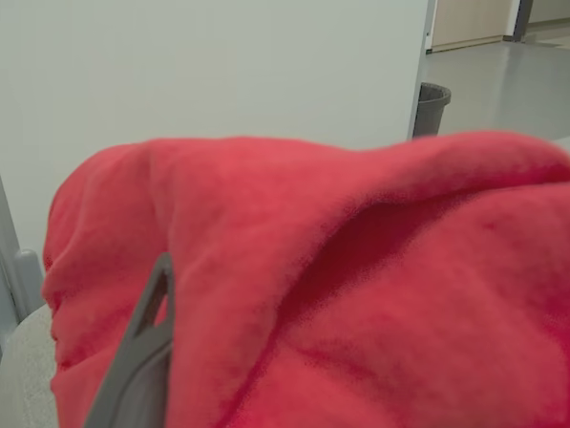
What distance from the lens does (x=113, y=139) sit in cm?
77.0

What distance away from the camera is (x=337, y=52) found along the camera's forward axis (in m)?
1.04

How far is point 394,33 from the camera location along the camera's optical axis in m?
1.13

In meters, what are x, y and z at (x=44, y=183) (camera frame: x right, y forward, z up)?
(-0.410, 0.741, 0.053)

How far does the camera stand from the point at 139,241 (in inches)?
4.53

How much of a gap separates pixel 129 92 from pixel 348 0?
1.651 ft

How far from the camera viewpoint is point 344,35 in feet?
3.41

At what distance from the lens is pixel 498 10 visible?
370.6 centimetres

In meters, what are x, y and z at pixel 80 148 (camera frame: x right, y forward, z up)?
(-0.348, 0.755, 0.114)

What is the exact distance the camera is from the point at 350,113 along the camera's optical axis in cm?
114.1

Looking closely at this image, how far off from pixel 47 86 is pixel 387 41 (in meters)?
0.76

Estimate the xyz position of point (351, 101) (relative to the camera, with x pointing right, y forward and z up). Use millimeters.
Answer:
(144, 1127, 253)

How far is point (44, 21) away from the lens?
0.66 metres

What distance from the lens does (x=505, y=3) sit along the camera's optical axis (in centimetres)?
373.4

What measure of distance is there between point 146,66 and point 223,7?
179 millimetres

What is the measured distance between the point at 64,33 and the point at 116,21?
0.09 meters

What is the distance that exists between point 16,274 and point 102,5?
0.48m

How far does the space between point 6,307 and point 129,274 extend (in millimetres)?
807
